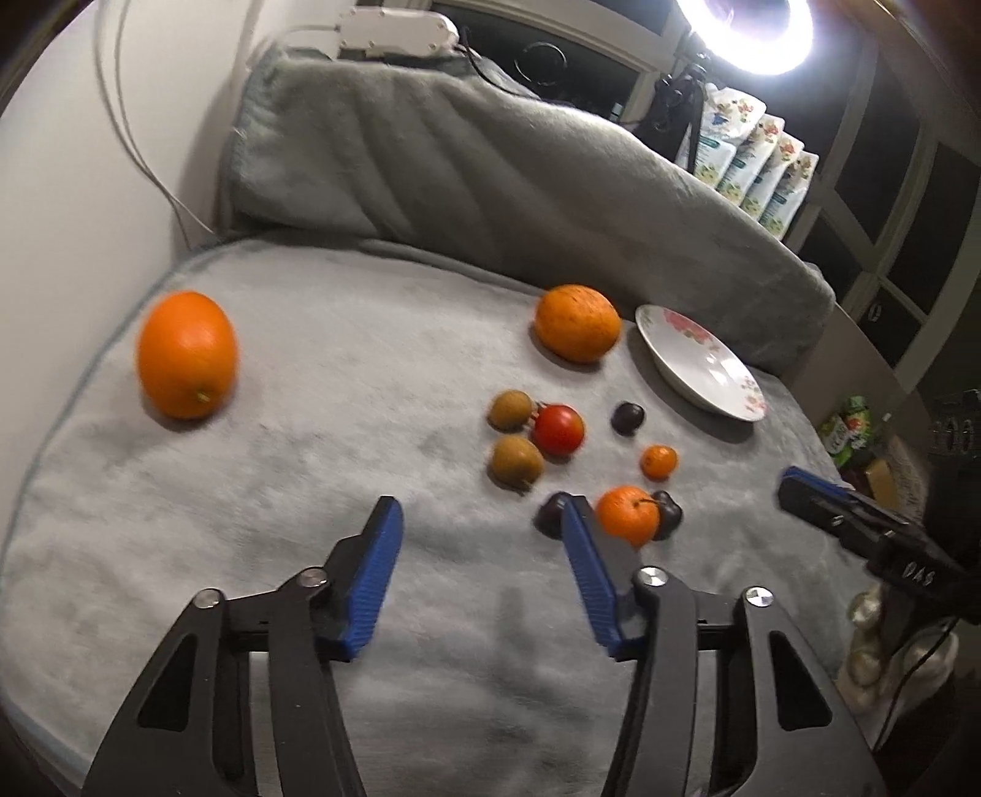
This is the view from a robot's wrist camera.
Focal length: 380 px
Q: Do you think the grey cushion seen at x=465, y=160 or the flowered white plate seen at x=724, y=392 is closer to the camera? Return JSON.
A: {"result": "grey cushion"}
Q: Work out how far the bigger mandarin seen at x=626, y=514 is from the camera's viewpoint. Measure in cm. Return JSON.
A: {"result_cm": 18}
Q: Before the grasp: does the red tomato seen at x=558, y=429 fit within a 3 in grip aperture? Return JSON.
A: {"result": true}
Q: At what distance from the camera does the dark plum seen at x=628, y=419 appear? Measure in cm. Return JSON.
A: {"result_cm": 26}
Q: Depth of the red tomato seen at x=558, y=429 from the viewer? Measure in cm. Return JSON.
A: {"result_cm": 22}
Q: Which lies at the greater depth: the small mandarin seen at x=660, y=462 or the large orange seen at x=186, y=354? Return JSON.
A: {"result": "small mandarin"}
